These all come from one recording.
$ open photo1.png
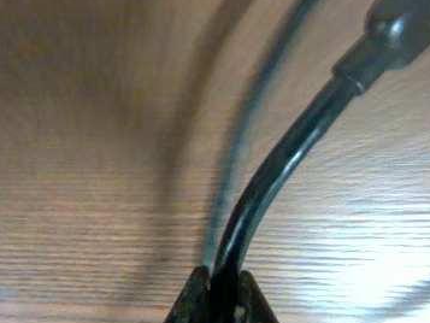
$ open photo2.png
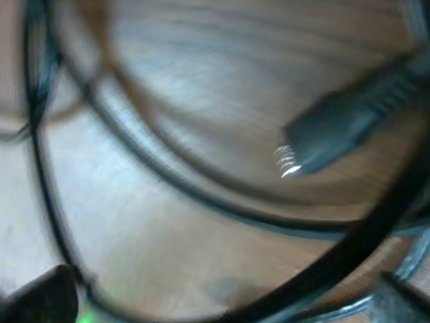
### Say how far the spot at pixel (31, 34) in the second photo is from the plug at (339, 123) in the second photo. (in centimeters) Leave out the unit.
13.8

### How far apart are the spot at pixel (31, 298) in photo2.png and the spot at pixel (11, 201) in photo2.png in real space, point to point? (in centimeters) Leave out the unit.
21.0

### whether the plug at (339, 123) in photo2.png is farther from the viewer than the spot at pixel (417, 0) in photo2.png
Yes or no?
Yes.

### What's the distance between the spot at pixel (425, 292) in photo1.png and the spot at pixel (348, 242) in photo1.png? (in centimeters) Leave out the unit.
3.7

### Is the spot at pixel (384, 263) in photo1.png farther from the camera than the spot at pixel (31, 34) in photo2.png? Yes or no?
No.

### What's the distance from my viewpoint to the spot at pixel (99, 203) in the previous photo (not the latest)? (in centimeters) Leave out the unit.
14.0

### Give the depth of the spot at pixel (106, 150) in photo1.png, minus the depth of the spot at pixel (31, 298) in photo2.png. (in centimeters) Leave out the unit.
5.7

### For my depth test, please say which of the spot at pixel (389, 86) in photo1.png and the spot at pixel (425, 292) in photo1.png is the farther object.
spot at pixel (425, 292) in photo1.png

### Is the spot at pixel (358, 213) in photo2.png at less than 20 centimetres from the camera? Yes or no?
Yes.

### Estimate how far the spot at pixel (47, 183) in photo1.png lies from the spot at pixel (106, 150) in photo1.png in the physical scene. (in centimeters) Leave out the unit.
2.5

